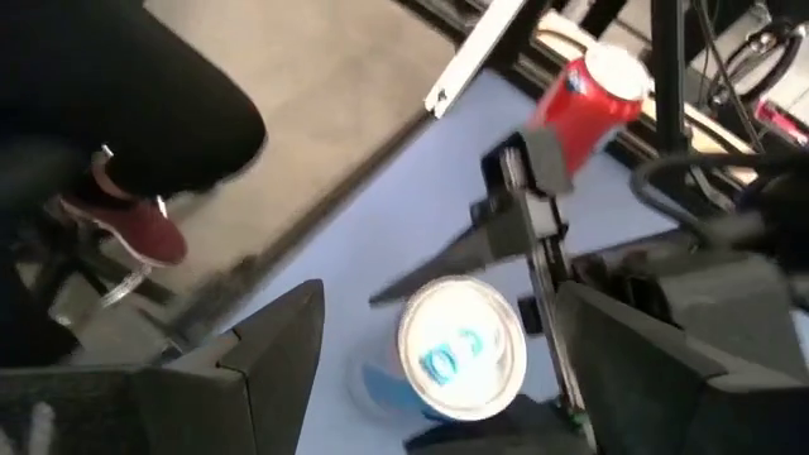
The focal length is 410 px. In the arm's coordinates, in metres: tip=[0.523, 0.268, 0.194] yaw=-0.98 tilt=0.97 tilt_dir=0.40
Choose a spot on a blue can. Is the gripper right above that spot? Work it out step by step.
Blue can: at (439, 372)
Going straight down, the gripper lands at: (400, 353)
Error right in the picture ≈ 0.015 m
Error up in the picture ≈ -0.006 m
Picture right, in the arm's axes = (cos(yaw), sin(yaw)) = (cos(-0.98), sin(-0.98)) = (0.557, -0.830)
Picture up, in the arm's axes = (-sin(yaw), cos(yaw)) = (0.830, 0.557)
Move = error right * picture right + error up * picture up = 0.015 * (0.557, -0.830) + (-0.006) * (0.830, 0.557) = (0.003, -0.016) m
Target = tip + move = (0.523, 0.268) + (0.003, -0.016) = (0.526, 0.252) m
Length of the move = sqrt(0.003^2 + (-0.016)^2) = 0.016 m
Lined up (within 0.02 m)? 0.016 < 0.02, so yes
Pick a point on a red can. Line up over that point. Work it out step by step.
Red can: at (590, 101)
Going straight down, the gripper lands at: (400, 353)
Error right in the picture ≈ 0.142 m
Error up in the picture ≈ 0.195 m
Picture right, in the arm's axes = (cos(yaw), sin(yaw)) = (cos(-0.98), sin(-0.98)) = (0.557, -0.830)
Picture up, in the arm's axes = (-sin(yaw), cos(yaw)) = (0.830, 0.557)
Move = error right * picture right + error up * picture up = 0.142 * (0.557, -0.830) + 0.195 * (0.830, 0.557) = (0.241, -0.009) m
Target = tip + move = (0.523, 0.268) + (0.241, -0.009) = (0.764, 0.259) m
Length of the move = sqrt(0.241^2 + (-0.009)^2) = 0.241 m
Already lined up (within 0.02 m)? 0.241 >= 0.02, so no
